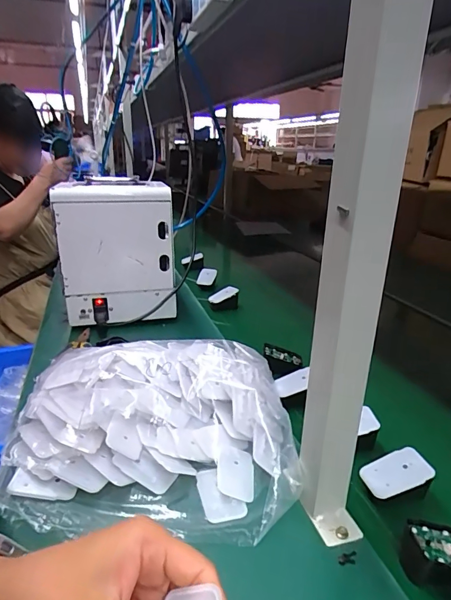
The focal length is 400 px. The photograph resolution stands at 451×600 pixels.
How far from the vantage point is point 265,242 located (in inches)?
76.27

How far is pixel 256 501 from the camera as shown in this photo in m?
0.420

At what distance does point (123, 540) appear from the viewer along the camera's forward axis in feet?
0.729

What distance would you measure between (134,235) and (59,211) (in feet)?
0.454

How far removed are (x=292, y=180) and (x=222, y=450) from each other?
181.3 cm

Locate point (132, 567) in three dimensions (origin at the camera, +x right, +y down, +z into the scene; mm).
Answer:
(-51, 147, 219)

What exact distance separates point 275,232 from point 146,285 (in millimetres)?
1066

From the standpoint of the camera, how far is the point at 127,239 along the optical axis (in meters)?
0.765

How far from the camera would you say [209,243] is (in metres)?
2.360

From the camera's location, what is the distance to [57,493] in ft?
1.366

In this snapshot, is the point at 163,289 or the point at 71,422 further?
the point at 163,289

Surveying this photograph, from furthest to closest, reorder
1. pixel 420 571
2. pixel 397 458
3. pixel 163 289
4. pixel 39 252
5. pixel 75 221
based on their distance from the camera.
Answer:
pixel 39 252 > pixel 163 289 > pixel 75 221 > pixel 397 458 > pixel 420 571

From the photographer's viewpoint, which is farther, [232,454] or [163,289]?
[163,289]

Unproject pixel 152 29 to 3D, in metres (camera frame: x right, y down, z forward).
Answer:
(-0.199, -0.738, 1.086)

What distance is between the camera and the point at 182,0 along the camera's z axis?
0.738m

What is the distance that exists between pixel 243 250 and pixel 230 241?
0.112 meters

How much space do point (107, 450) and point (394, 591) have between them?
11.91 inches

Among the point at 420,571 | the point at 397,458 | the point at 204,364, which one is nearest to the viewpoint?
the point at 420,571

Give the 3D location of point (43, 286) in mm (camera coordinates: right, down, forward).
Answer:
(-689, -51, 1510)

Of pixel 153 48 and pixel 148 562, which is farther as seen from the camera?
pixel 153 48

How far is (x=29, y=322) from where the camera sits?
1.489 m

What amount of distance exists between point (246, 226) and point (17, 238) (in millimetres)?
996

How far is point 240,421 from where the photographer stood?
0.479 metres
